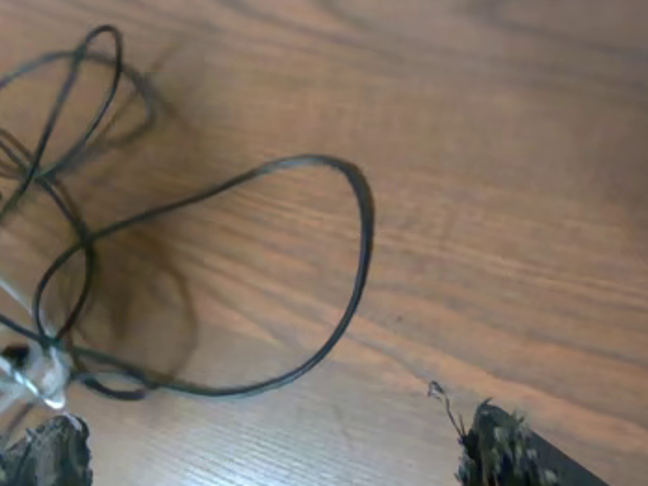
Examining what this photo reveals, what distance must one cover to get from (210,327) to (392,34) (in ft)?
0.755

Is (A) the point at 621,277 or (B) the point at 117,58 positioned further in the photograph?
(B) the point at 117,58

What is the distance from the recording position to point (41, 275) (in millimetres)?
428

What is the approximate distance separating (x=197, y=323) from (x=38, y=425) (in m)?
0.139

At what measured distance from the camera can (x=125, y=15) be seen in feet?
1.531

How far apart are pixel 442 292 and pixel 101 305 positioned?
9.13 inches

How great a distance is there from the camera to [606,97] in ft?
1.227

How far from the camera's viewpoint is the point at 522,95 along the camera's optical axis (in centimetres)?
38.5

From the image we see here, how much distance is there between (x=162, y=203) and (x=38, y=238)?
0.106 metres

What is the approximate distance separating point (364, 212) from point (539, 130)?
0.373 feet

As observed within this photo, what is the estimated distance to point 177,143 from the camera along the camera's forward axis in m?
0.429

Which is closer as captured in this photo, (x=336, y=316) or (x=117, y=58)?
(x=336, y=316)

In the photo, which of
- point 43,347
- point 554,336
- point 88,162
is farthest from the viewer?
point 88,162

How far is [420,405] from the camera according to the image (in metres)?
0.354

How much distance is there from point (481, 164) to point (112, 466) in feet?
1.004

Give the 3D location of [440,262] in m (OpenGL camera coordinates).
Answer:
(0.069, -0.012, -0.371)

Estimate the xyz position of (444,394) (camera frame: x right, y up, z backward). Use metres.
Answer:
(0.068, -0.087, -0.353)

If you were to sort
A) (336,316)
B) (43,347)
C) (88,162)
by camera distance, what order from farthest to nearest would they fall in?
(88,162) → (43,347) → (336,316)

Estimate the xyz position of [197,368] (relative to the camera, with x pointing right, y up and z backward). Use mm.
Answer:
(-83, -82, -387)

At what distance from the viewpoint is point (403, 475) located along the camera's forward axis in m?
0.347

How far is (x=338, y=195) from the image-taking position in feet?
1.293

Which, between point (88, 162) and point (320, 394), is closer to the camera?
point (320, 394)

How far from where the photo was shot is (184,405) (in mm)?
383
